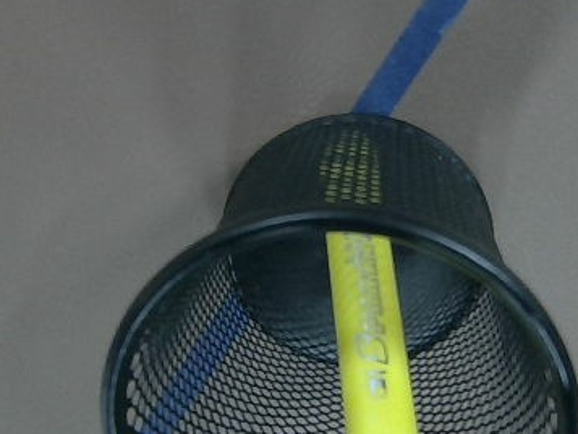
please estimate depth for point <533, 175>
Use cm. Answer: Approximately 21.5 cm.
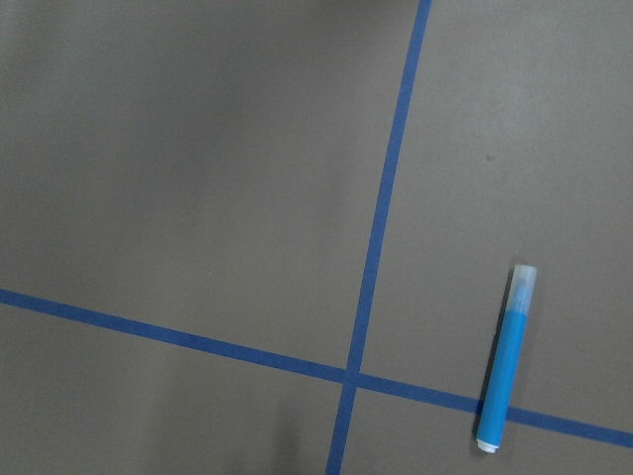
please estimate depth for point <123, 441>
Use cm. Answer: Approximately 32.7 cm.
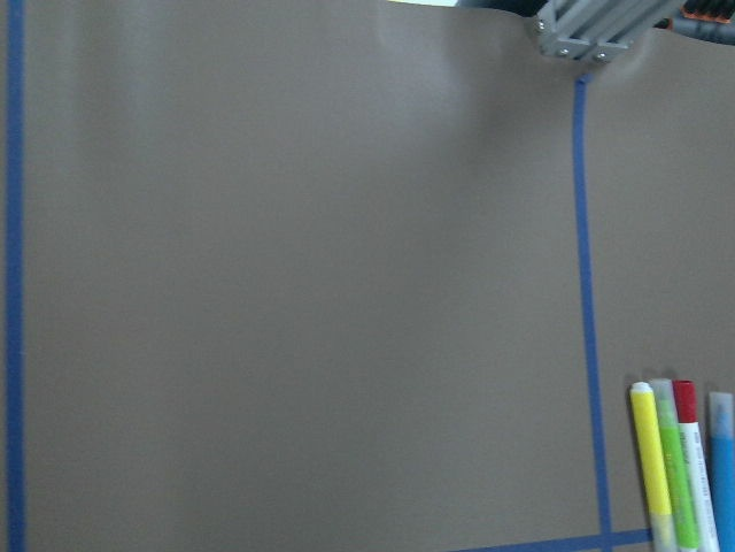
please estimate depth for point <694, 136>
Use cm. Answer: Approximately 44.6 cm.
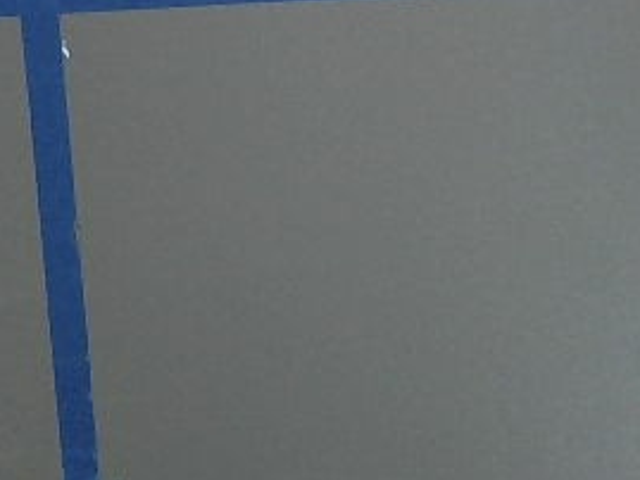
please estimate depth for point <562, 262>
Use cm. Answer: Approximately 32.1 cm.
